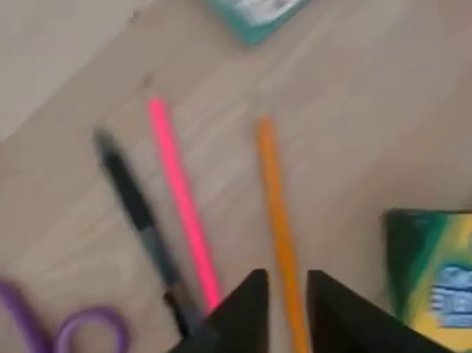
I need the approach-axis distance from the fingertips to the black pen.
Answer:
About 2.9 inches
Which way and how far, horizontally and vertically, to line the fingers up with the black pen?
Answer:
Left: 1.9 inches, then down: 1.8 inches
